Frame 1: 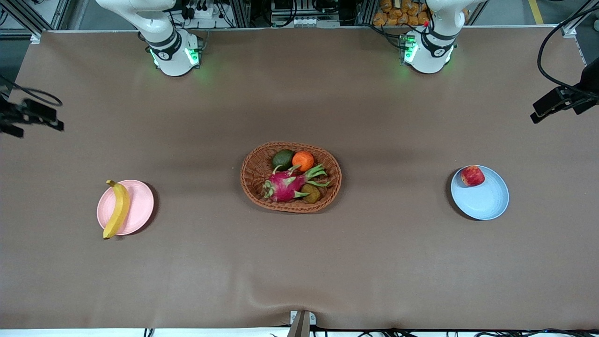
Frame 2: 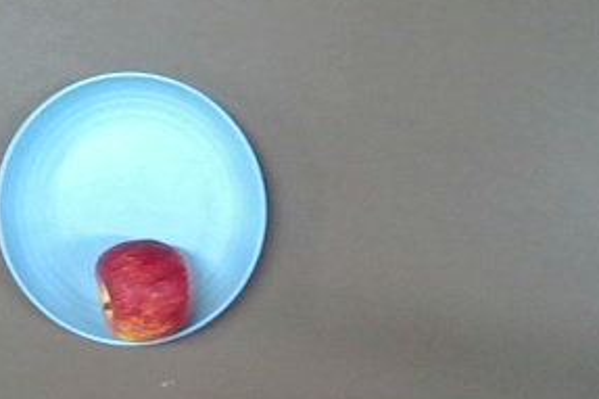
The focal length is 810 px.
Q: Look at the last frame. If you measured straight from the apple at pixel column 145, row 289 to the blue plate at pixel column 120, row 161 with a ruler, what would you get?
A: 11.5 centimetres
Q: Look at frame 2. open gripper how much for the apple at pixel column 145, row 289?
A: 6.5 centimetres
